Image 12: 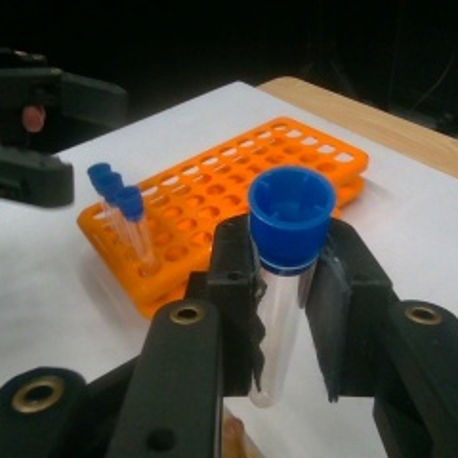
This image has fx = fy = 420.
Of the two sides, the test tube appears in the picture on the left.
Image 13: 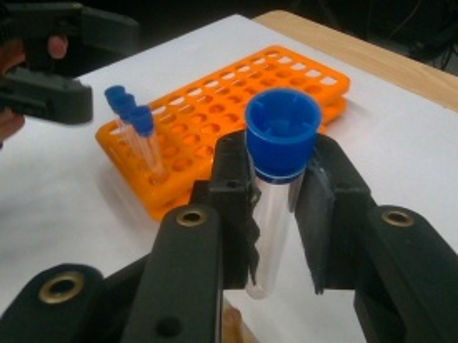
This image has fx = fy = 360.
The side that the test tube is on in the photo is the left.
